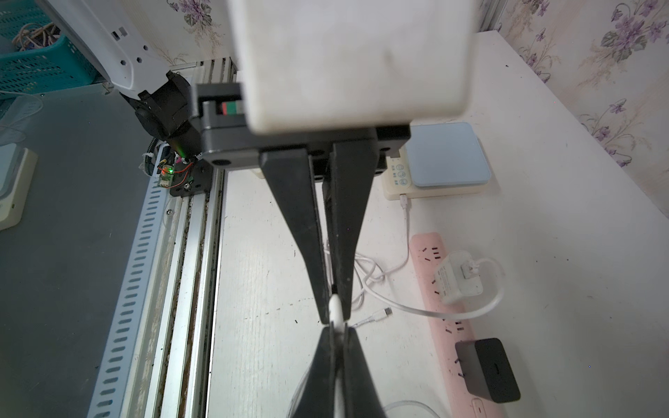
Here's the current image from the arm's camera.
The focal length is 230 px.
Q: If the white adapter at x=458, y=279 gets towed away from the middle of the image, which side goes last, left or right?
A: left
Q: Suppose a hand presses on the camera-view left side of the white adapter at x=458, y=279 and shoves it sideways; will the white adapter at x=458, y=279 go toward the gripper or away from the gripper?
A: away from the gripper
